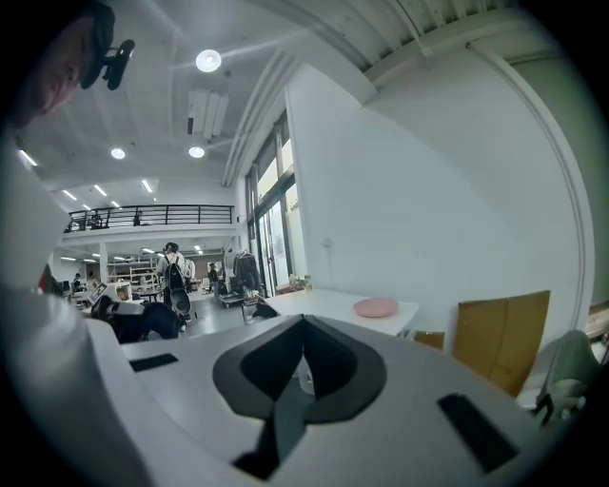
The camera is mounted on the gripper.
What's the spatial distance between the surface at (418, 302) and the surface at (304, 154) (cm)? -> 195cm.
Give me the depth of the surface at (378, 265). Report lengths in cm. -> 103cm.
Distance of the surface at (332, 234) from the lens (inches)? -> 55in.
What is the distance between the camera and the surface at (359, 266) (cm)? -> 117cm.
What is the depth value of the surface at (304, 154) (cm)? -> 168cm.
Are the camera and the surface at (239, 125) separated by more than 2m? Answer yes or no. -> Yes.
